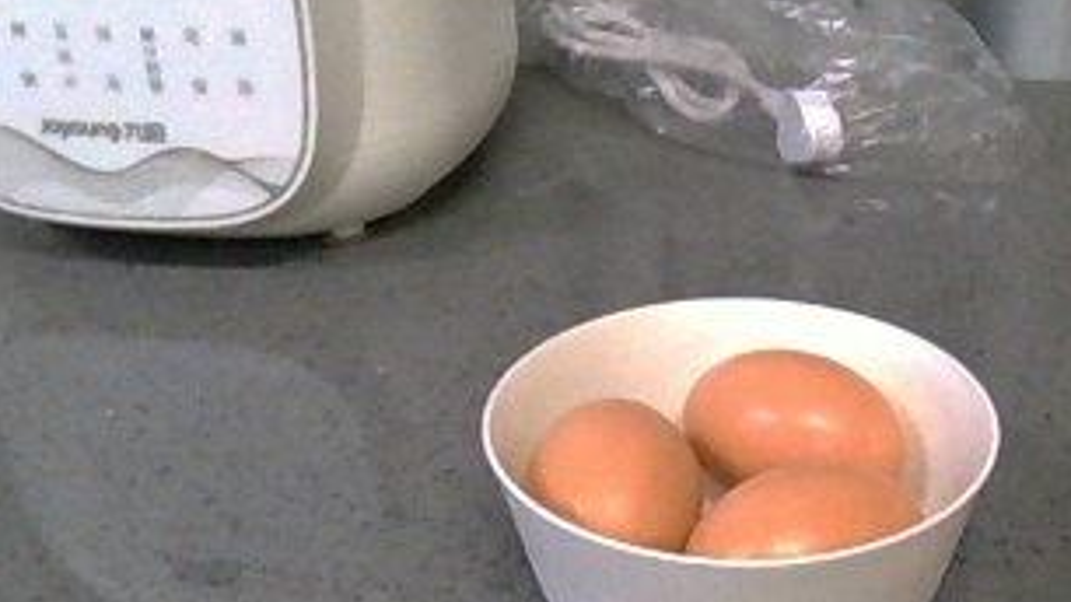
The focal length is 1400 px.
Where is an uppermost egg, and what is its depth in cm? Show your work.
Pixel: (764, 411)
Edges: (684, 417), (897, 413)
Apparent size = √((897 - 684)² + (417 - 413)²) = 213 px
True size ≈ 5.4 cm
Depth = focal length × true size / apparent size = 1400 × 5.4 / 213 = 35.5 cm
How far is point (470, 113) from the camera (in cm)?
54.0
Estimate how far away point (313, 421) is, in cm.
41.7
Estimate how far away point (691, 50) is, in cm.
66.2
